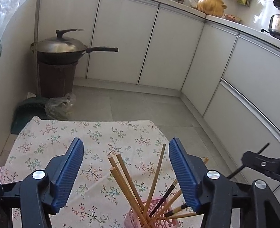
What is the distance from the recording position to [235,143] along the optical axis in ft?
2.891

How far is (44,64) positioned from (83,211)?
78.2 cm

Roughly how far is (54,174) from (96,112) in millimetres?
1015

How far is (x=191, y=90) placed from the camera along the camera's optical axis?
132.6 cm

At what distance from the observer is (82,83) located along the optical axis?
1.228 m

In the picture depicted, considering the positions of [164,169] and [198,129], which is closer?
[164,169]

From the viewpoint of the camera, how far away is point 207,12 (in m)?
1.050

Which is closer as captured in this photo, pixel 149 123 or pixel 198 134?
pixel 149 123

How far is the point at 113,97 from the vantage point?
4.175 ft

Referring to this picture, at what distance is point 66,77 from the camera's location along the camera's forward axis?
899 millimetres

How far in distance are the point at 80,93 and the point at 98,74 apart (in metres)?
0.195

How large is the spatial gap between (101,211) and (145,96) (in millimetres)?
1138

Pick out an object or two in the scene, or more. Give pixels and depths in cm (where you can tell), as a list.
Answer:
- pink lattice holder (149, 226): 30.1 cm
- lidded wok (60, 47): 76.7 cm
- flowered tablecloth (60, 139): 47.0 cm
- dark stick (264, 148)

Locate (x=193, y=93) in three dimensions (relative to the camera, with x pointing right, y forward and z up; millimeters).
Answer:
(425, 1309, 153)

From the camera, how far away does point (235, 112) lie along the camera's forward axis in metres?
0.894

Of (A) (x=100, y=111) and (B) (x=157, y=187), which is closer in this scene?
(B) (x=157, y=187)

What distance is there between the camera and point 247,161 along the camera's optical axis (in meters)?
0.170

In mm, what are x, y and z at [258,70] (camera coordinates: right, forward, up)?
(630, 733, 209)
